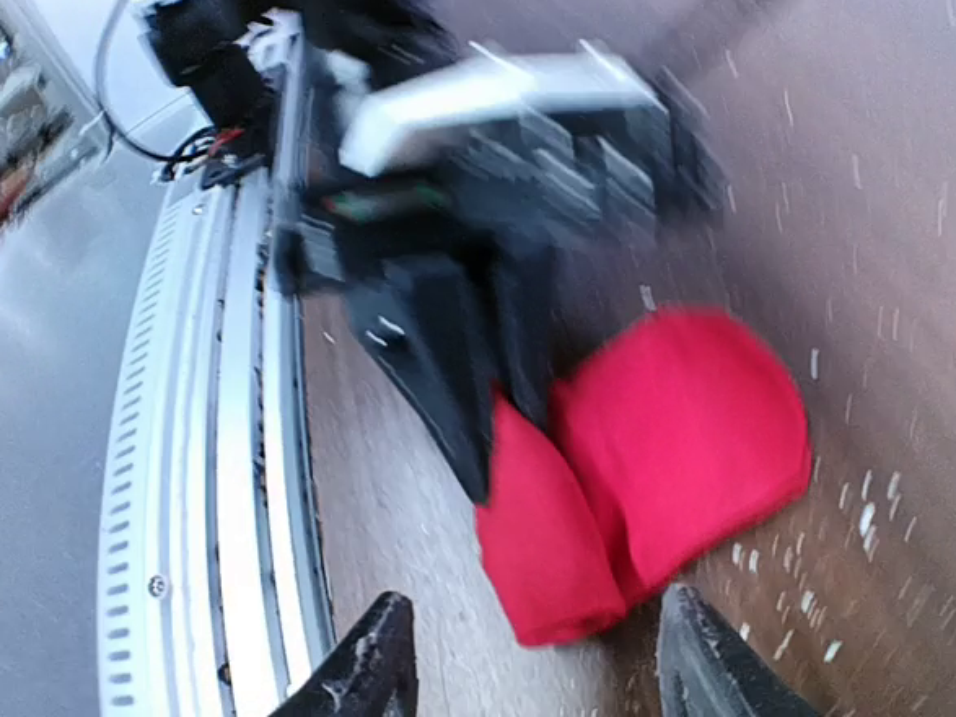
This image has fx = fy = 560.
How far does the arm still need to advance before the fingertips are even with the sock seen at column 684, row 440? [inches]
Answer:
3.1 in
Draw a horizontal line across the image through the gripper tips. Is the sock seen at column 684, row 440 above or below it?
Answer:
above
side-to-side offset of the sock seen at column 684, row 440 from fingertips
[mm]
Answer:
right: 49 mm
